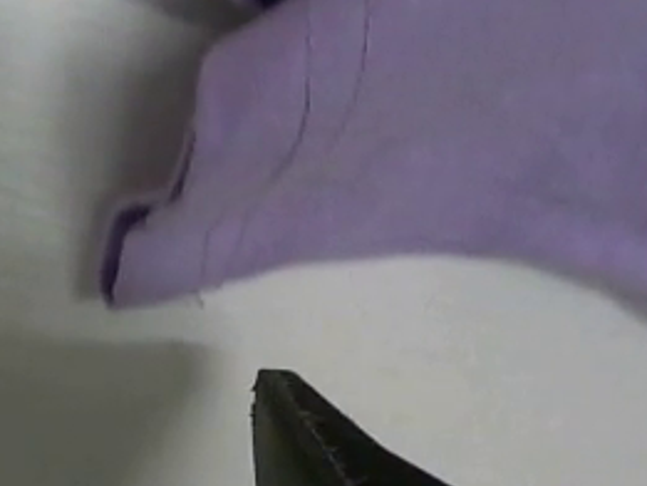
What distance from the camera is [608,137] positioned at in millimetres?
159

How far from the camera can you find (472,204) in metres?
0.165

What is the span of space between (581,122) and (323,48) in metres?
0.054

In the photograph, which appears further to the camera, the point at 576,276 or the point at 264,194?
the point at 576,276

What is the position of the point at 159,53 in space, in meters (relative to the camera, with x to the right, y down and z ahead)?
(-0.024, -0.028, 0.142)

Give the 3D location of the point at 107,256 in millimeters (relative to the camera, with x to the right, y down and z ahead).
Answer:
(-32, 2, 144)

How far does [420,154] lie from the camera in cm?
14.8

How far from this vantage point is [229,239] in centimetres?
14.5

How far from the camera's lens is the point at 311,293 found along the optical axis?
0.170 metres

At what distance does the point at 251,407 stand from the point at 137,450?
23mm

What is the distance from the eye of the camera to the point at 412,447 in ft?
0.638

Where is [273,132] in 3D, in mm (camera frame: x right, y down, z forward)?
(-6, -13, 118)

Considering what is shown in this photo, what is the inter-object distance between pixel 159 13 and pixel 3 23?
0.075ft

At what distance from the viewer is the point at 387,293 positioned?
17.8cm

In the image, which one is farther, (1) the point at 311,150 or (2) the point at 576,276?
(2) the point at 576,276

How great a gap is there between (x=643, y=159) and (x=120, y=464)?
0.098m

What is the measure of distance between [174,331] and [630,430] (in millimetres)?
111

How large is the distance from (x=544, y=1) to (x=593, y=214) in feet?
0.169

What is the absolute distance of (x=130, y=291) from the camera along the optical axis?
0.143 meters

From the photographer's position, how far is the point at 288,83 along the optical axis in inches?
4.54
